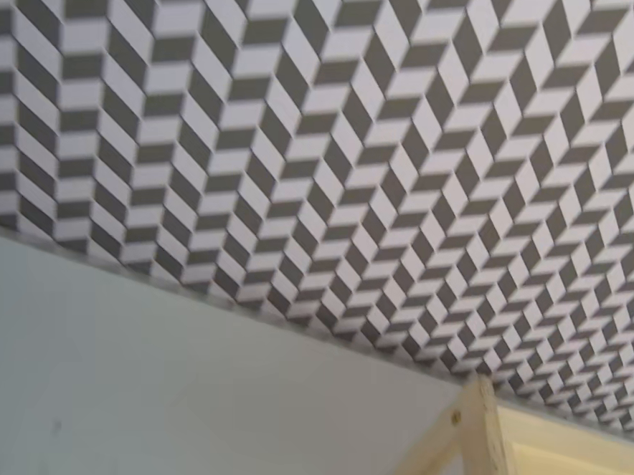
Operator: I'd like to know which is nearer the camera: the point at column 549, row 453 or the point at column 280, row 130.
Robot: the point at column 549, row 453
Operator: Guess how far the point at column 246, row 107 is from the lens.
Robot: 40.5 cm
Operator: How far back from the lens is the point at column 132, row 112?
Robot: 41.9 cm
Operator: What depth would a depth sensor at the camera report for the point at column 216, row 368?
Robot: 44.2 cm
